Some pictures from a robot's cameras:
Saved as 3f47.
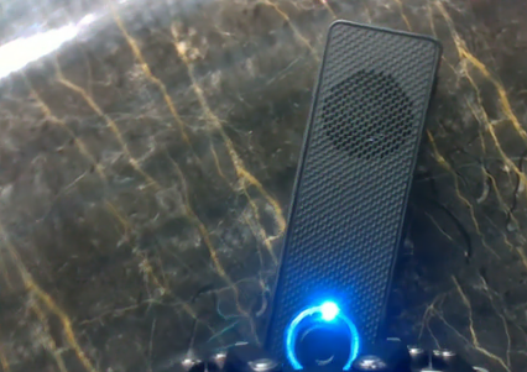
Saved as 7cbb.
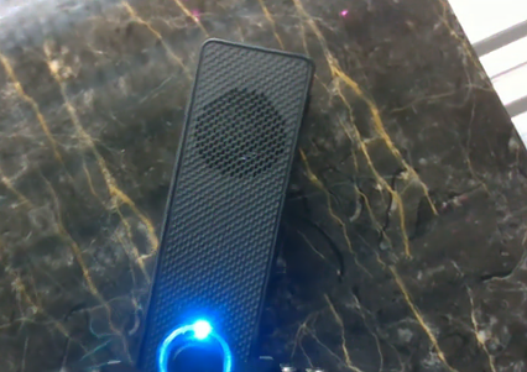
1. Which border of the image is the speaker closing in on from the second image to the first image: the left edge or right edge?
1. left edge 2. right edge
2. right edge
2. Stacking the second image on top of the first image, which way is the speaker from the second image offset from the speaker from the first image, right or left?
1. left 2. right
1. left
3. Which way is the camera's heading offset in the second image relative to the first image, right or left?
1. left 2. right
2. right
